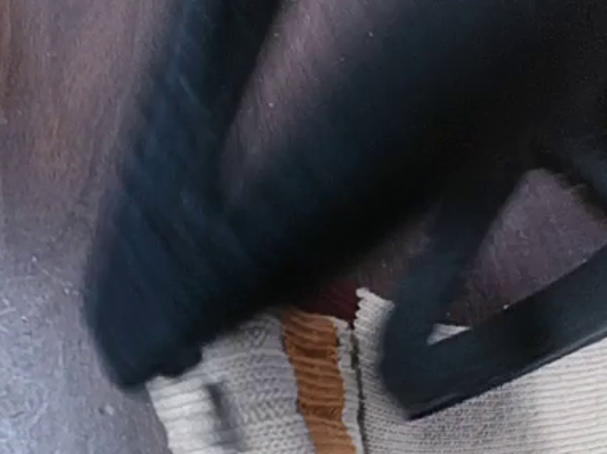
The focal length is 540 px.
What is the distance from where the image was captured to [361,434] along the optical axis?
10.6cm

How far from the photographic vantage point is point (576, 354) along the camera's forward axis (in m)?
0.128

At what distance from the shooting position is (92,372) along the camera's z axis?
110mm

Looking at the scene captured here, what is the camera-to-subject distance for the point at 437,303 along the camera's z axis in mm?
103

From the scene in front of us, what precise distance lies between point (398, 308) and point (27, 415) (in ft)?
0.273

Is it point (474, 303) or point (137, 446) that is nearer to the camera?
point (137, 446)

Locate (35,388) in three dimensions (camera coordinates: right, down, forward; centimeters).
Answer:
(-5.9, 3.5, 10.6)

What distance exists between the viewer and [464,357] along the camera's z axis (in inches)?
3.69

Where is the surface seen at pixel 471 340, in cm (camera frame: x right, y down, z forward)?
(3.1, 2.0, 9.4)

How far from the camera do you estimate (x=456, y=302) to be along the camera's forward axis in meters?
0.135

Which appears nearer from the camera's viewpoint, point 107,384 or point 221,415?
point 221,415

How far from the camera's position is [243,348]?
0.085 metres

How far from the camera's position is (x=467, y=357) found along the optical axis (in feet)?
0.306

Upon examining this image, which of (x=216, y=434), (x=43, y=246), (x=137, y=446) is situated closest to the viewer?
(x=216, y=434)

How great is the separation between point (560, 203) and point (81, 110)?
5.91 inches

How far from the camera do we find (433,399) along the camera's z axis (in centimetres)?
9.5

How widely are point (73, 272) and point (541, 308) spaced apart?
0.103 m

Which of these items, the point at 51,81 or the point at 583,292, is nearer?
the point at 583,292

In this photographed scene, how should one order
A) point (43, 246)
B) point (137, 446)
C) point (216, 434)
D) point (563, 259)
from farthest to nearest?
1. point (563, 259)
2. point (43, 246)
3. point (137, 446)
4. point (216, 434)

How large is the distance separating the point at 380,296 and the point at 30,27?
149 millimetres

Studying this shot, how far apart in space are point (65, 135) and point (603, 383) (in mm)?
164

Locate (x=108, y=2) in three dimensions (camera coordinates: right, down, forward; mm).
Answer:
(-69, -83, 177)

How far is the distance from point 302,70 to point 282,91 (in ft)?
0.042
